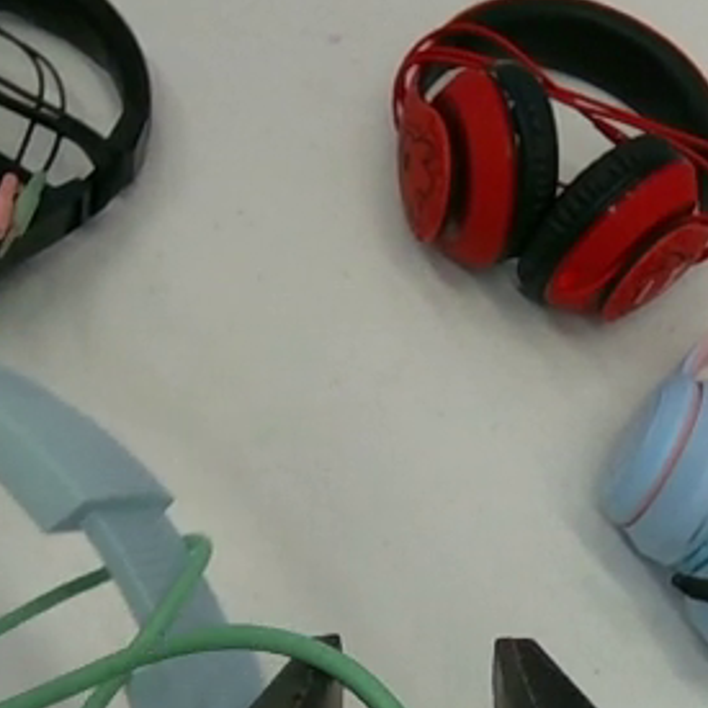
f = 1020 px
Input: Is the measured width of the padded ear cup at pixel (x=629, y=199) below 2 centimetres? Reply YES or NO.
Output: NO
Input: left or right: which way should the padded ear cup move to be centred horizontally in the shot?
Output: left
